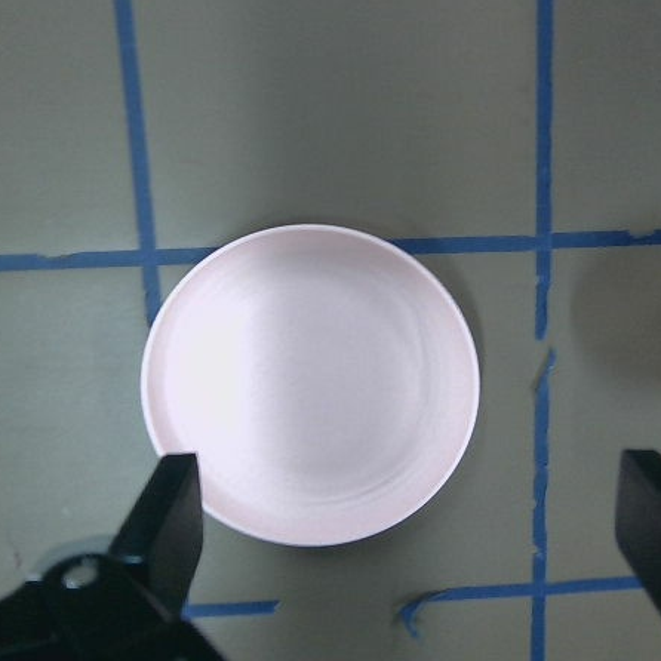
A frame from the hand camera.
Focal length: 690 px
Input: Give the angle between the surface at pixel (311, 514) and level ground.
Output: 49°
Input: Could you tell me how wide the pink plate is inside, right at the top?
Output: 19 centimetres
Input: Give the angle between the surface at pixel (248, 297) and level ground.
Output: 12°
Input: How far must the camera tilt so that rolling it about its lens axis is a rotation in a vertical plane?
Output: 77°
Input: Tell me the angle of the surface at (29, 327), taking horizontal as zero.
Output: 0°
